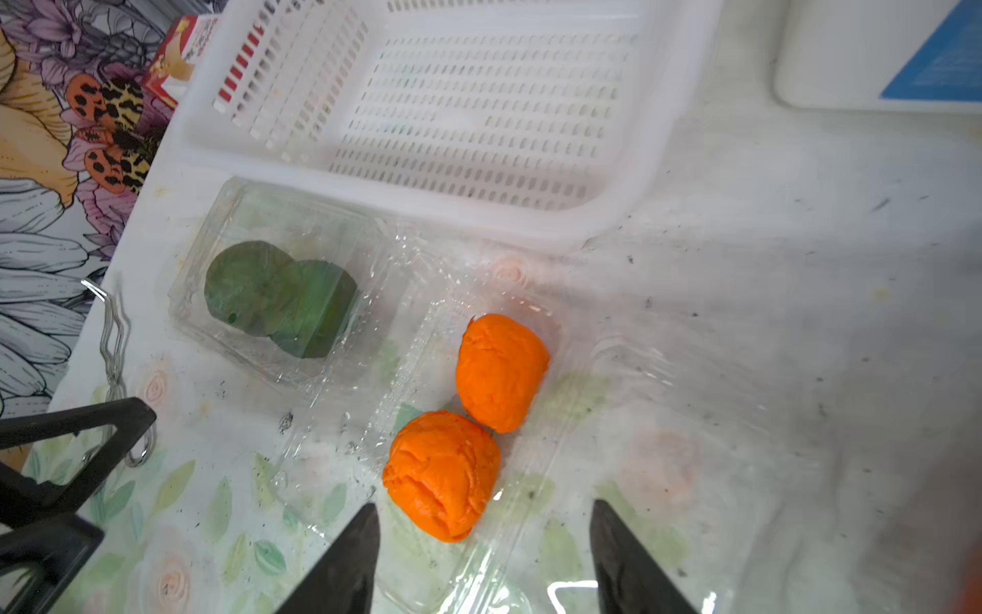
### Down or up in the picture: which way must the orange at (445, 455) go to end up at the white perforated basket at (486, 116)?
up

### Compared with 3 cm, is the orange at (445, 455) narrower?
no

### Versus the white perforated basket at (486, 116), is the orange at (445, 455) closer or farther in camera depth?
closer

